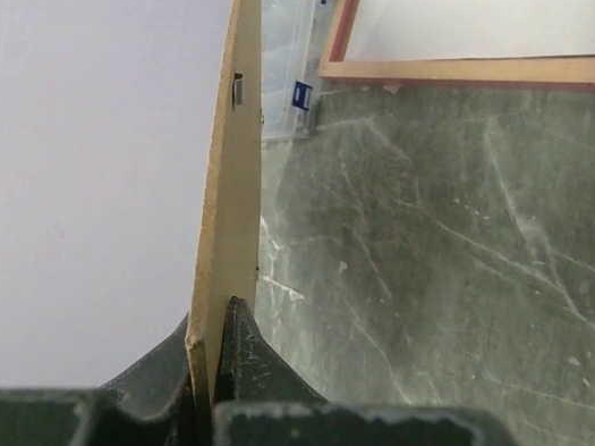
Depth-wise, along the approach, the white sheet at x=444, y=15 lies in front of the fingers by 340 mm.
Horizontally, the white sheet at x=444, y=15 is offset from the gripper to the right.
